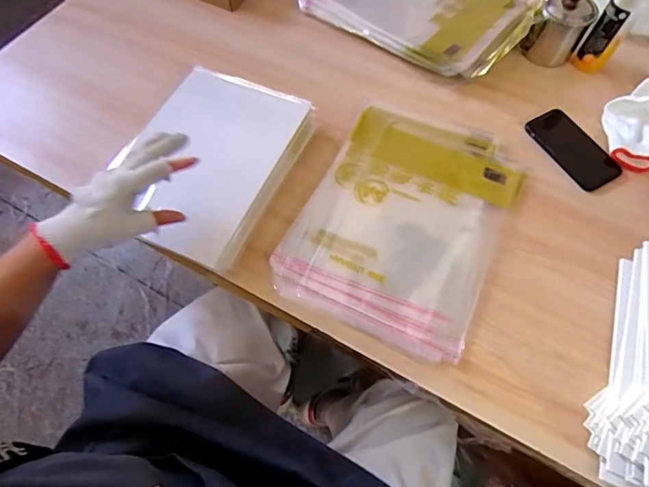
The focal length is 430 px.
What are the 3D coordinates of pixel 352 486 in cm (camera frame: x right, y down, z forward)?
(3.4, 30.2, 53.4)

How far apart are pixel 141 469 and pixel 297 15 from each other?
755 millimetres

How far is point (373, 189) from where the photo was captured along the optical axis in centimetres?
64.3

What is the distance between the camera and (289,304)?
56.4 centimetres

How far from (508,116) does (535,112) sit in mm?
50

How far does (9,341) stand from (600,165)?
0.811 metres

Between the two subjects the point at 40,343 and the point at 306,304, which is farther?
the point at 40,343

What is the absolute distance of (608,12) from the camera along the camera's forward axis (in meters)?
0.674

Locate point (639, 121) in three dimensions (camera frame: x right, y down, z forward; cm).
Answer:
(50.6, -19.7, 69.3)

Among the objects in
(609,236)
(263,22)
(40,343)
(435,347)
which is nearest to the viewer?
(435,347)

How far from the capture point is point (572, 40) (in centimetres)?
71.8

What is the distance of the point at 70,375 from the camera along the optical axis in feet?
4.089

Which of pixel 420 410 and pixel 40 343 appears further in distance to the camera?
pixel 40 343

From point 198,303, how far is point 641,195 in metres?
0.689

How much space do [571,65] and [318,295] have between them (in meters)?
0.615

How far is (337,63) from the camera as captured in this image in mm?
747

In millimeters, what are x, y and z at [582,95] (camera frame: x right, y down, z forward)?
(436, -251, 729)

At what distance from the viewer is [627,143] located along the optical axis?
0.668m

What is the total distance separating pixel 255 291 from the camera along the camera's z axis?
22.36 inches

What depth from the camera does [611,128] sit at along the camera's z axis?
0.692 meters

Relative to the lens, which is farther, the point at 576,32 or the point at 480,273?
the point at 576,32

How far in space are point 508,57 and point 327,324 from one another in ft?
1.912

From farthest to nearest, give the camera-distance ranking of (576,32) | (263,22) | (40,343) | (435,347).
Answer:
(40,343) > (263,22) > (576,32) > (435,347)
